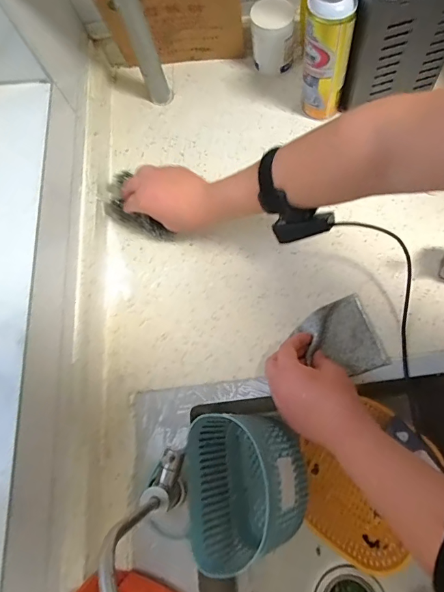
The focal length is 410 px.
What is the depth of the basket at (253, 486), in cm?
49.7
